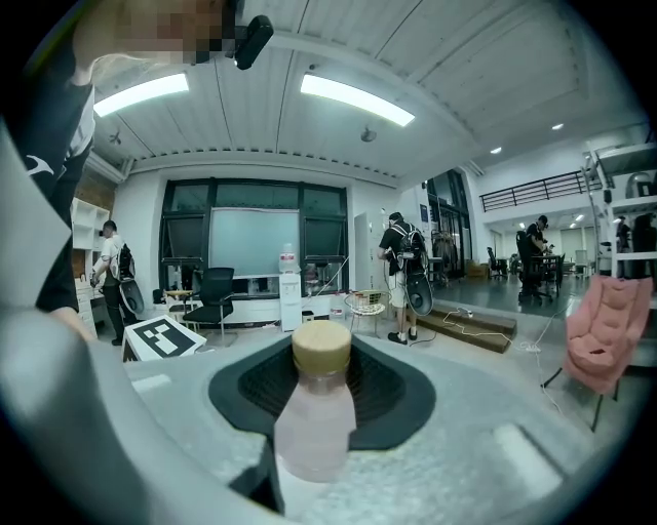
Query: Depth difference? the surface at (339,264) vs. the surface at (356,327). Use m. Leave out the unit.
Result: 0.97
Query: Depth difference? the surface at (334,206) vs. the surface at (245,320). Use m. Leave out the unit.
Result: 0.93
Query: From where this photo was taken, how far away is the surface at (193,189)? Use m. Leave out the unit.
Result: 2.23
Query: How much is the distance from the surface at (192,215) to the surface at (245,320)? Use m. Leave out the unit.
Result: 2.05
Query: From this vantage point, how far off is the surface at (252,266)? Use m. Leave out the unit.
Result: 2.61
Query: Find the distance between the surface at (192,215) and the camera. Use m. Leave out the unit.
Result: 2.19
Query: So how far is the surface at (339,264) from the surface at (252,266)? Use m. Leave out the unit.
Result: 1.67
